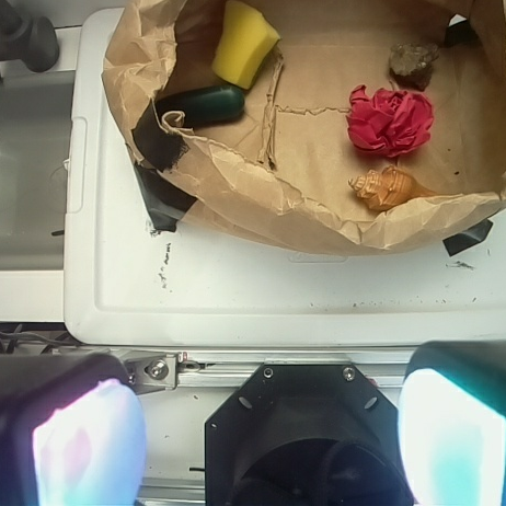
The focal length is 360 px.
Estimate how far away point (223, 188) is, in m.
0.18
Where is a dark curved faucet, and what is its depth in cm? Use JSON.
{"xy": [16, 35], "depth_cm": 29.4}
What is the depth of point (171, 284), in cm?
29.8
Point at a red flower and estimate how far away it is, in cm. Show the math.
Position in the image: (389, 123)
Endpoints: (385, 156), (393, 91)
Span in pixels = √((393 − 385)² + (156 − 91)²) = 65 px
Real span ≈ 4.6 cm
Distance = focal length × real span ÷ span in pixels = 360 × 4.6 ÷ 65 = 25.5 cm
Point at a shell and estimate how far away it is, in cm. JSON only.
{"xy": [384, 191], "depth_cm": 26.0}
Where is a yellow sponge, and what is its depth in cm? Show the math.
Position in the image: (248, 37)
Endpoints: (219, 75), (258, 11)
Span in pixels = √((258 − 219)² + (75 − 11)²) = 75 px
Real span ≈ 5.4 cm
Distance = focal length × real span ÷ span in pixels = 360 × 5.4 ÷ 75 = 25.9 cm
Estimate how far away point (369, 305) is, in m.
0.29
